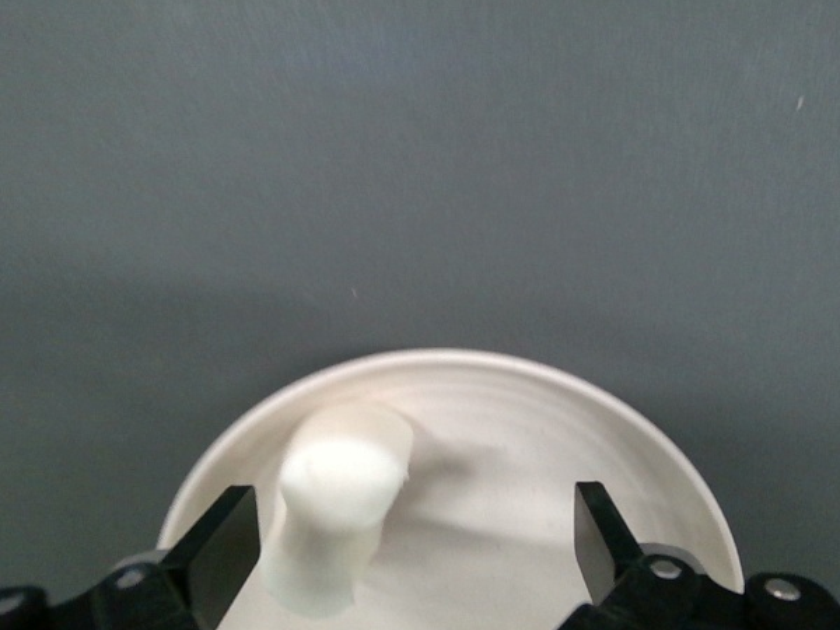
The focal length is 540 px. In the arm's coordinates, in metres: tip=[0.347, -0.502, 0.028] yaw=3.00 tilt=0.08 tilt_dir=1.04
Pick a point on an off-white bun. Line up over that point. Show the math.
Off-white bun: pixel (336, 513)
Going straight down, the gripper lands at: (426, 473)
Offset right in the picture ≈ -0.025 m
Offset up in the picture ≈ 0.003 m
Picture right, in the arm's axes = (cos(yaw), sin(yaw)) = (cos(3.00), sin(3.00)) = (-0.990, 0.141)
Picture up, in the arm's axes = (-sin(yaw), cos(yaw)) = (-0.141, -0.990)
Move = offset right * picture right + offset up * picture up = -0.025 * (-0.990, 0.141) + 0.003 * (-0.141, -0.990) = (0.024, -0.006) m
Target = tip + move = (0.347, -0.502) + (0.024, -0.006) = (0.371, -0.508) m
Length of the move = sqrt(0.024^2 + (-0.006)^2) = 0.025 m
Lined up before the move (within 0.02 m)? 0.025 >= 0.02, so no
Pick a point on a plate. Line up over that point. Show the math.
Plate: pixel (560, 450)
Going straight down, the gripper lands at: (426, 473)
Offset right in the picture ≈ 0.047 m
Offset up in the picture ≈ 0.009 m
Picture right, in the arm's axes = (cos(yaw), sin(yaw)) = (cos(3.00), sin(3.00)) = (-0.990, 0.141)
Picture up, in the arm's axes = (-sin(yaw), cos(yaw)) = (-0.141, -0.990)
Move = offset right * picture right + offset up * picture up = 0.047 * (-0.990, 0.141) + 0.009 * (-0.141, -0.990) = (-0.048, -0.002) m
Target = tip + move = (0.347, -0.502) + (-0.048, -0.002) = (0.299, -0.504) m
Length of the move = sqrt((-0.048)^2 + (-0.002)^2) = 0.048 m
Lined up before the move (within 0.02 m)? 0.048 >= 0.02, so no
